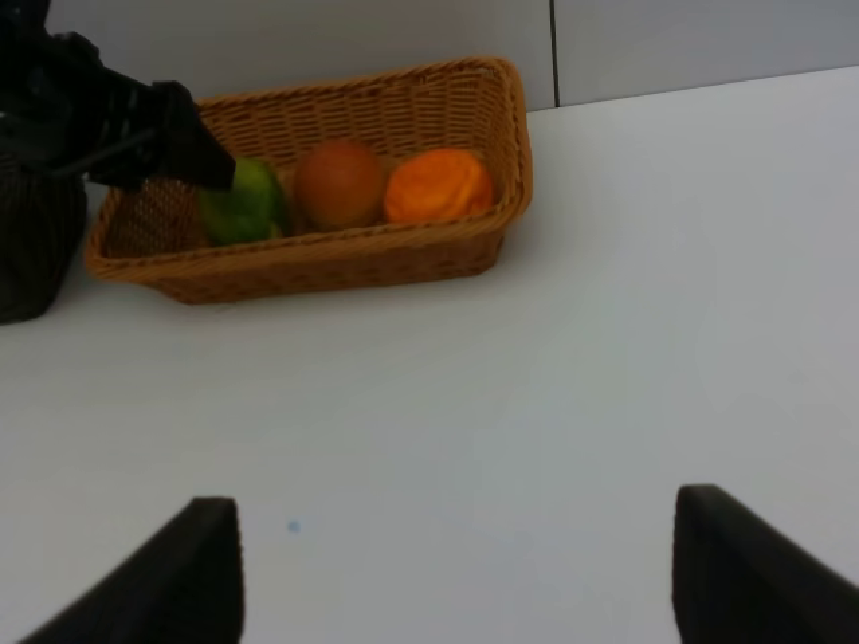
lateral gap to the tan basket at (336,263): left: 63 mm
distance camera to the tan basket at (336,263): 514 mm
